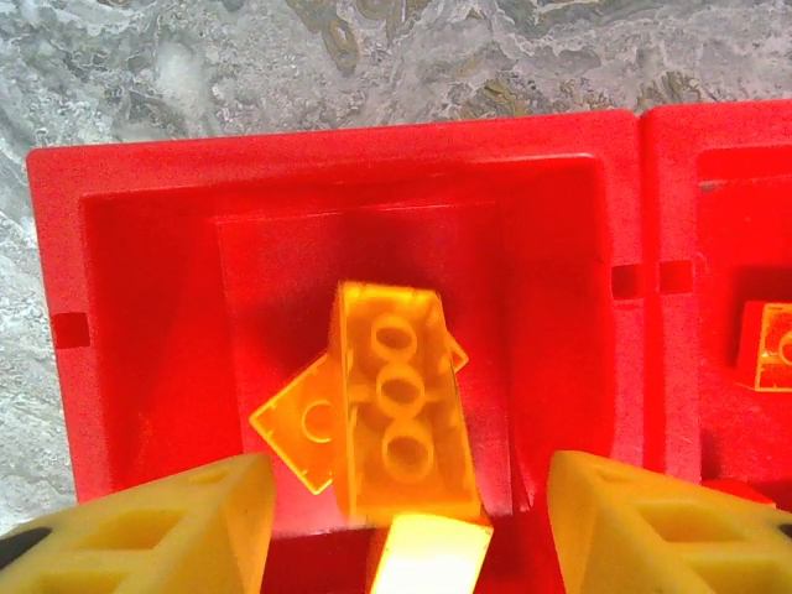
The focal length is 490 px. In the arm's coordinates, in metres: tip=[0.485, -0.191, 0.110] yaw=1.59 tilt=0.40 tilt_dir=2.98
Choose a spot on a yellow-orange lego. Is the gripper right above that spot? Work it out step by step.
Yellow-orange lego: pixel (400, 432)
Spot straight below the gripper: (399, 432)
Gap right in the picture: about 0.000 m
Gap up in the picture: about 0.000 m
Picture right, in the arm's axes = (cos(yaw), sin(yaw)) = (cos(1.59), sin(1.59)) = (-0.019, 1.000)
Picture up, in the arm's axes = (-sin(yaw), cos(yaw)) = (-1.000, -0.019)
Move = gap right * picture right + gap up * picture up = 0.000 * (-0.019, 1.000) + 0.000 * (-1.000, -0.019) = (0.000, 0.000) m
Target = tip + move = (0.485, -0.191) + (0.000, 0.000) = (0.485, -0.191) m
Distance to move = sqrt(0.000^2 + 0.000^2) = 0.000 m
Lined up (within 0.02 m)? 0.000 < 0.02, so yes
